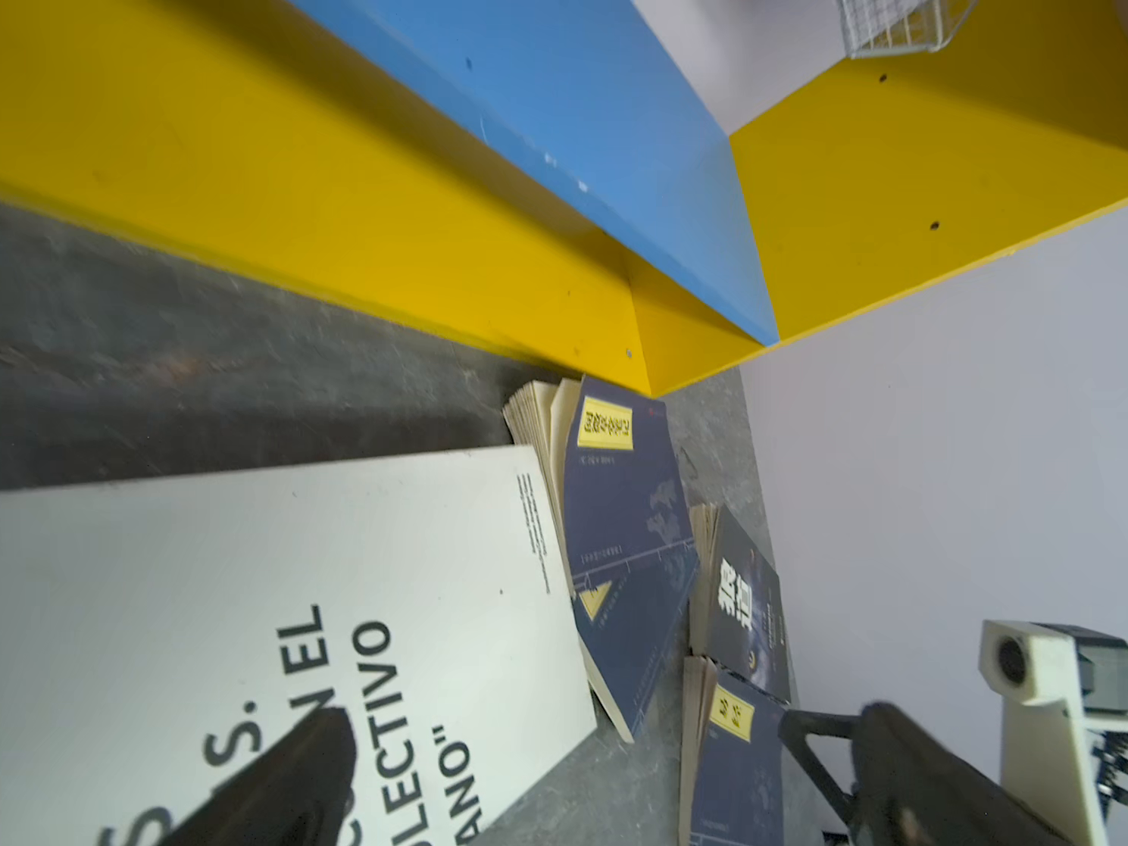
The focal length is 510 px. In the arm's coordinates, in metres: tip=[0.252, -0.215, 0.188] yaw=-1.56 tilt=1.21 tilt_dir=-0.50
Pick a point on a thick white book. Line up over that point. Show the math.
Thick white book: at (151, 616)
Going straight down, the gripper lands at: (258, 745)
Error right in the image ≈ -0.040 m
Error up in the image ≈ 0.031 m
Image right, in the arm's axes = (cos(yaw), sin(yaw)) = (cos(-1.56), sin(-1.56)) = (0.011, -1.000)
Image up, in the arm's axes = (-sin(yaw), cos(yaw)) = (1.000, 0.011)
Move = error right * image right + error up * image up = -0.040 * (0.011, -1.000) + 0.031 * (1.000, 0.011) = (0.031, 0.040) m
Goal = tip + move = (0.252, -0.215) + (0.031, 0.040) = (0.283, -0.175) m
Length of the move = sqrt(0.031^2 + 0.040^2) = 0.051 m
Lined up already (within 0.02 m)? 0.051 >= 0.02, so no
